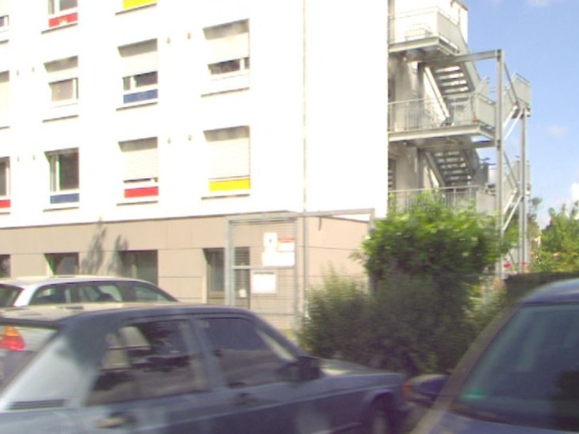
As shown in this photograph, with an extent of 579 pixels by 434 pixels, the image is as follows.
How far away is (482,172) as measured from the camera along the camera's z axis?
27083mm

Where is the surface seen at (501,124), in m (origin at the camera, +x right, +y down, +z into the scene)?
(6.91, -2.89, 25.07)

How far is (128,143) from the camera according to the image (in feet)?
80.6

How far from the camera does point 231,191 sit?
22.2 meters

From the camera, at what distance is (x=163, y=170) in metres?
23.4

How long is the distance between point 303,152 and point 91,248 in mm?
7888

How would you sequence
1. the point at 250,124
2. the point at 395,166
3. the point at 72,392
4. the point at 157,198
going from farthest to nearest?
the point at 395,166 → the point at 157,198 → the point at 250,124 → the point at 72,392

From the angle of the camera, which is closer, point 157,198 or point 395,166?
point 157,198

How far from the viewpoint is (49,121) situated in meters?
26.4

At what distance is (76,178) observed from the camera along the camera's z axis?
2590cm

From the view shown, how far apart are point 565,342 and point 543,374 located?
74cm

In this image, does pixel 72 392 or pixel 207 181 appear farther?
pixel 207 181

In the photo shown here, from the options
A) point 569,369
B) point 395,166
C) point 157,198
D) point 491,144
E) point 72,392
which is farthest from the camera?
point 395,166

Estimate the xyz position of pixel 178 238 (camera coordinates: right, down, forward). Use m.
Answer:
(-3.22, 0.62, 22.91)

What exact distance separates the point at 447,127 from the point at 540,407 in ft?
69.9

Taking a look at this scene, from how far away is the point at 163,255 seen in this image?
23.2m

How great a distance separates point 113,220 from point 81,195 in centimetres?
164

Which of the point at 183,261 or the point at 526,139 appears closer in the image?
the point at 183,261

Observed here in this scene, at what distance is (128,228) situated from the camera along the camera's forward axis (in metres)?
24.1

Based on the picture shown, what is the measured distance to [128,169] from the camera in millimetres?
24498

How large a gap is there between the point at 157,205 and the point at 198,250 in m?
2.08

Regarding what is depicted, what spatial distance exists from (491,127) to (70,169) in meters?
13.7

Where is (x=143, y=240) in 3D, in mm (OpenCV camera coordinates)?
(-4360, 715, 23705)
